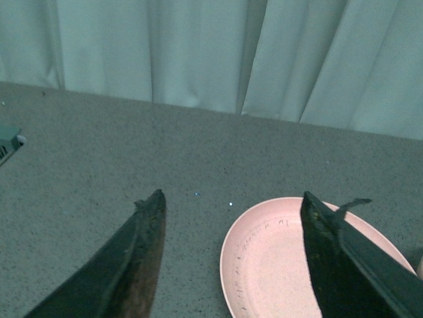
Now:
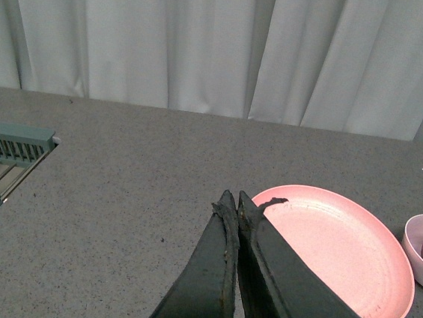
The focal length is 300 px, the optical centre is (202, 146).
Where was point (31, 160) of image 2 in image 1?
out of view
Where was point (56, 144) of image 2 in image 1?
[21, 144]
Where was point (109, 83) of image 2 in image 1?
[86, 73]
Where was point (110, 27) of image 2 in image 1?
[83, 9]
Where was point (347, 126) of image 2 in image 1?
[352, 123]
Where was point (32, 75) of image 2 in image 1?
[0, 63]
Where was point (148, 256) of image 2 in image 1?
hidden
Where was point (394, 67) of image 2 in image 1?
[409, 57]
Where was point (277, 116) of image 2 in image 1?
[274, 112]
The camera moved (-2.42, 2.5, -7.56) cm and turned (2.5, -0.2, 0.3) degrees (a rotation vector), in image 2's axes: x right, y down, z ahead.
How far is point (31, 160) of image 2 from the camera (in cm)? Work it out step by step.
Match in image 1: out of view, so can't triangulate
Estimated depth ≈ 62.4 cm
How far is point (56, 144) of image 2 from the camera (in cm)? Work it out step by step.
Match in image 1: (21, 144)
Lens distortion: small
Corrected for the turn = (21, 144) rotated by (-2.5, 0.2, -0.3) degrees = (22, 158)
Parallax in x = 22 - 56 = -34 px
Pixels from centre = 22 - 202 = -180 px
Depth = (focal length * move right - pixels from centre * move ahead) / parallax = (300 * (-2.42) - (-180) * (-7.56)) / (-34) = (-726 - 1360.8) / (-34) = -2086.8 / (-34) = 61.4 cm
